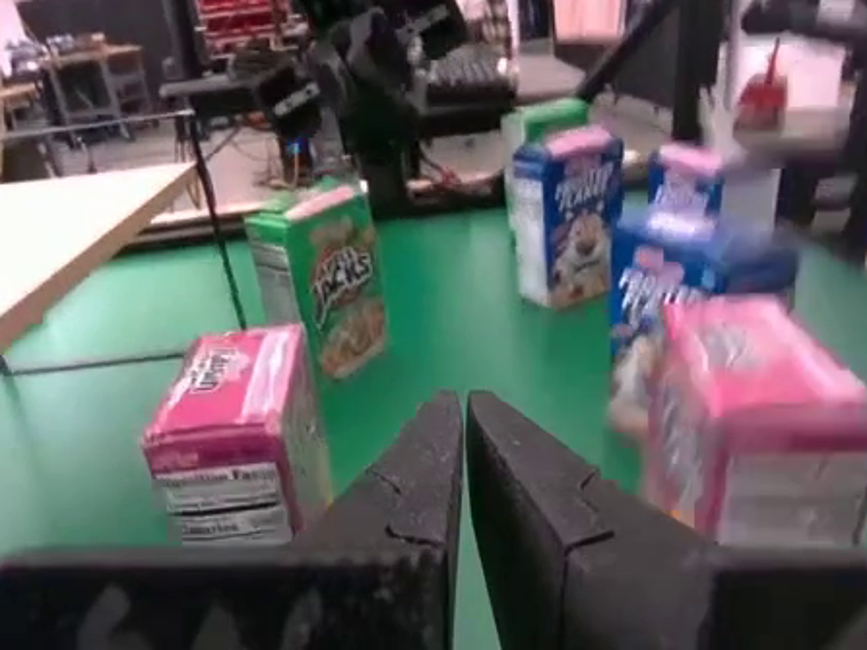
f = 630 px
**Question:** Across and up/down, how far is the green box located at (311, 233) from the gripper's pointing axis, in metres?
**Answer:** Move the gripper 0.069 m left and 0.035 m down.

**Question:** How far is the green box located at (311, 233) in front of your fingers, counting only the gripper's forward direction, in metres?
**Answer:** It's 0.283 m.

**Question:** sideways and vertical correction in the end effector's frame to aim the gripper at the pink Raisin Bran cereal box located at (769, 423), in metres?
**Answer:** Move 0.084 m right and 0.028 m down.

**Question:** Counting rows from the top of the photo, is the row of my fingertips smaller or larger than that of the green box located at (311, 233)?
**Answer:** The row number is larger for the fingertips.

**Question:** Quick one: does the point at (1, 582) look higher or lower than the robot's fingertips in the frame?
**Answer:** In the frame, the point at (1, 582) appears lower than the robot's fingertips.

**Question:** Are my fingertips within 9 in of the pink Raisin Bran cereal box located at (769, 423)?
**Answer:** yes

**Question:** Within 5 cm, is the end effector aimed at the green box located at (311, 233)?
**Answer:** no

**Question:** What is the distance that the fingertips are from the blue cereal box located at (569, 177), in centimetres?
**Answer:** About 38.0 cm straight-line.

